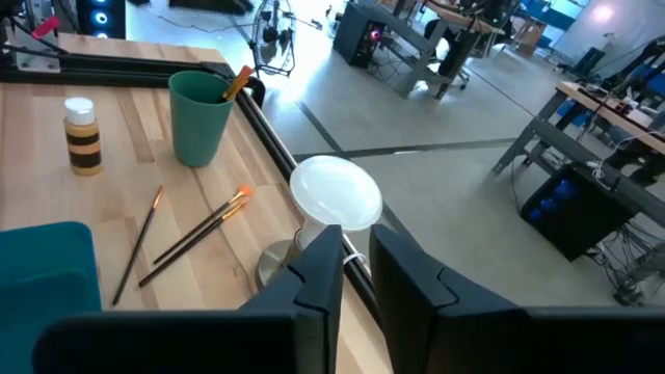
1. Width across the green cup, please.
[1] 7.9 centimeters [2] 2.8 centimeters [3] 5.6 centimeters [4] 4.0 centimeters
[1] 7.9 centimeters
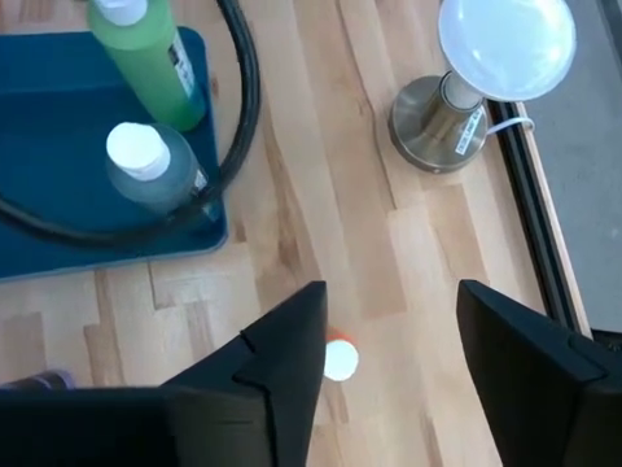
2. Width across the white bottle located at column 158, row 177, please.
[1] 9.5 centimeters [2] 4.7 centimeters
[2] 4.7 centimeters
